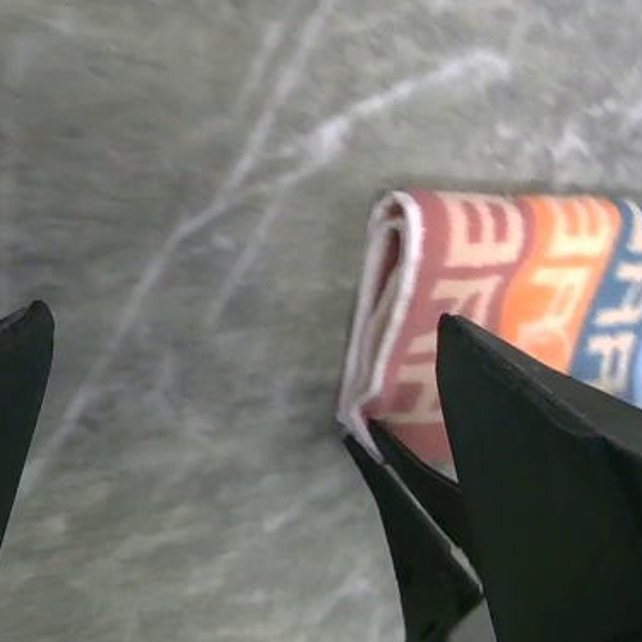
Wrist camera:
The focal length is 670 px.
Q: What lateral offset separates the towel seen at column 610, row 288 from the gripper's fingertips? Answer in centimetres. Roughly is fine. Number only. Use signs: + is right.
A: 17
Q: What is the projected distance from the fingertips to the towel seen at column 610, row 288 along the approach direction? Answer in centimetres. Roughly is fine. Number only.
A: 12
